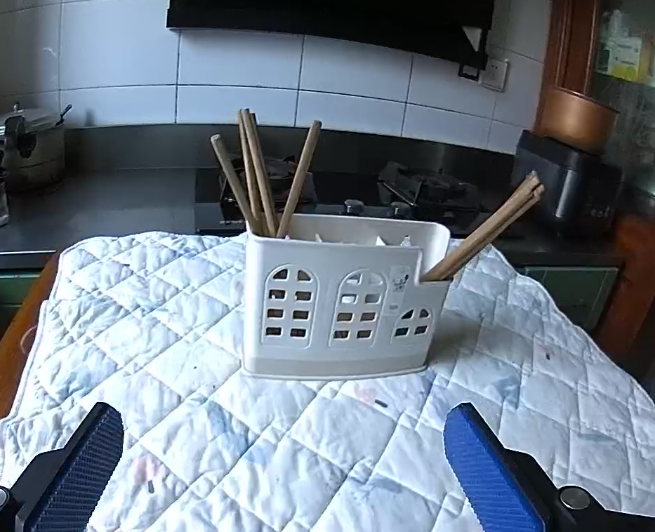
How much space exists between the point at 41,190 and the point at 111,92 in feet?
1.060

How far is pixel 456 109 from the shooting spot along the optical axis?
4.105ft

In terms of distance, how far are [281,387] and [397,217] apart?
0.592 m

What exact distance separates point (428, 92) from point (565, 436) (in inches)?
42.75

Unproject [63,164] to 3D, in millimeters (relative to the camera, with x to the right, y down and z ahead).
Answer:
(-644, -262, 907)

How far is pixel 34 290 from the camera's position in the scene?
1.561 feet

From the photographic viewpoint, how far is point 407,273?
0.373m

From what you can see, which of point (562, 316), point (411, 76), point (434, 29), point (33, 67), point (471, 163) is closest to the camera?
point (562, 316)

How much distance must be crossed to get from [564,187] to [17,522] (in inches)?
45.32

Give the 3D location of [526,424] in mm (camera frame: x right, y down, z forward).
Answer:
(200, 153, 377)

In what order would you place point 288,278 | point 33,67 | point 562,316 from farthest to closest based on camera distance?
point 33,67, point 562,316, point 288,278

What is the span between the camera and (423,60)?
115.3 cm

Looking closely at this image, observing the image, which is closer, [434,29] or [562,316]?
[562,316]

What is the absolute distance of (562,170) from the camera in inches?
37.86

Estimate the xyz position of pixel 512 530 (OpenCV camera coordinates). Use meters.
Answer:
(0.039, 0.052, 0.070)

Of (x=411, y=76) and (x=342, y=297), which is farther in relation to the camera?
(x=411, y=76)

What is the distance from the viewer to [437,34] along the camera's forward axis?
1.064 meters

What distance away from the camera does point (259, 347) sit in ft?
1.255

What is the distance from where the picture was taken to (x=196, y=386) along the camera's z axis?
1.216 ft

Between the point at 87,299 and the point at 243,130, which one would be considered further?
the point at 87,299

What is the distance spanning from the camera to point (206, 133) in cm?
106.9

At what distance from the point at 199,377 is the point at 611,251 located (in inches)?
43.75

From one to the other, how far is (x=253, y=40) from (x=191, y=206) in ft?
1.680
